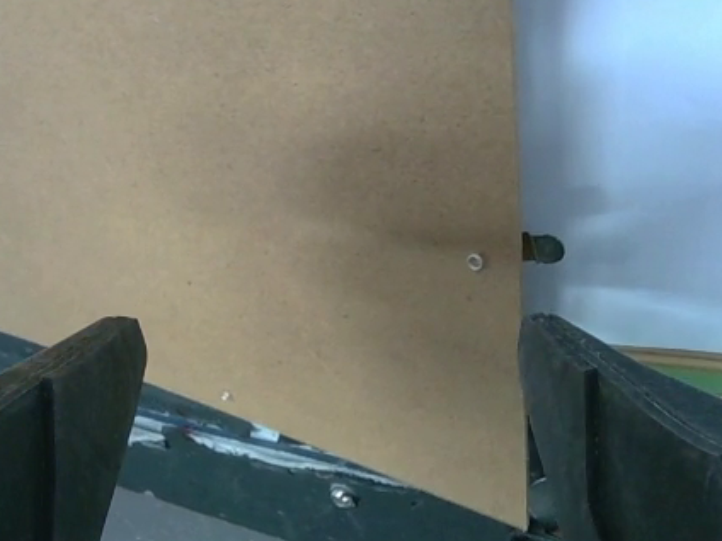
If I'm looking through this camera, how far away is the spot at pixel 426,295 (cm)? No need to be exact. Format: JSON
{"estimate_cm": 17}
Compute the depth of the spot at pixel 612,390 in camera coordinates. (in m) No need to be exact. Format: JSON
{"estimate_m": 0.10}
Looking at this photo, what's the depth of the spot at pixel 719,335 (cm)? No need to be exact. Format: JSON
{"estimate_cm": 16}
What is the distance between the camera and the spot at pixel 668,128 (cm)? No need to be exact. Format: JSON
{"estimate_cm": 14}
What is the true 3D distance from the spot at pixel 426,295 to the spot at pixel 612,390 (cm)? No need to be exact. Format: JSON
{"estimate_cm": 7}
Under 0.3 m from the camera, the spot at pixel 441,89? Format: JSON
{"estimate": true}
